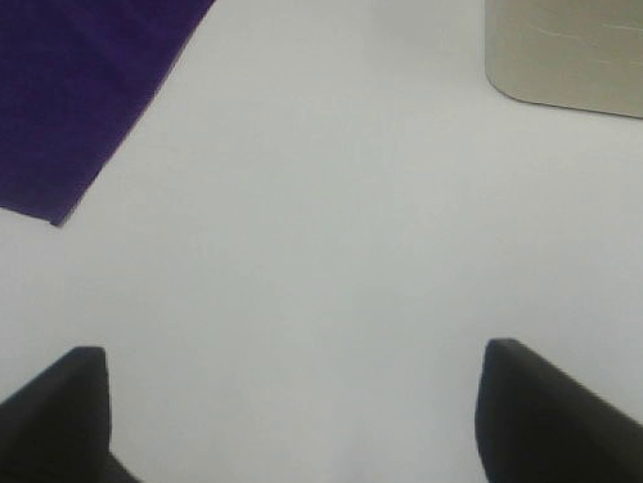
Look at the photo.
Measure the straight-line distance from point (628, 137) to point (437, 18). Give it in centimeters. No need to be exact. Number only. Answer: 16
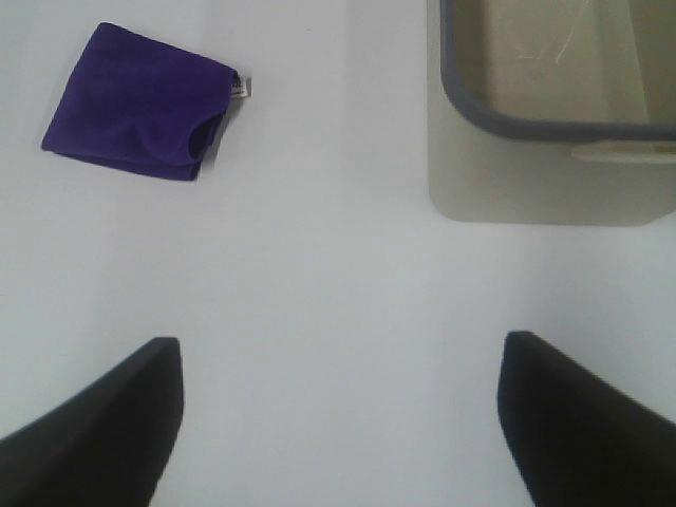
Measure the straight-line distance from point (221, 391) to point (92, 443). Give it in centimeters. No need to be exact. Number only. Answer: 39
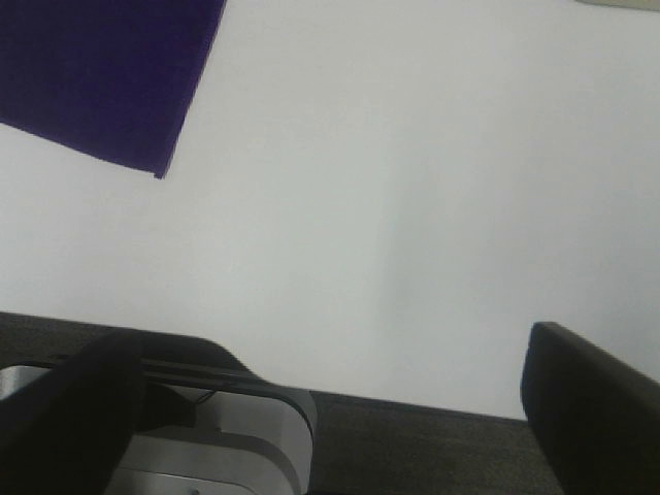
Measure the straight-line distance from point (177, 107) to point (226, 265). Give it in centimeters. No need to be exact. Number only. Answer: 12
